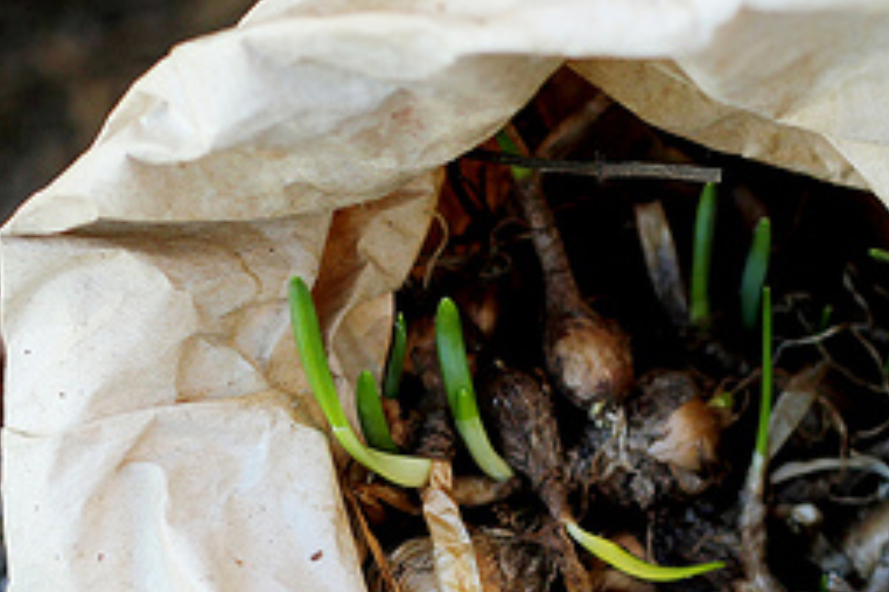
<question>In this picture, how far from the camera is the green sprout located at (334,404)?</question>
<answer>The depth is 46.7 centimeters.</answer>
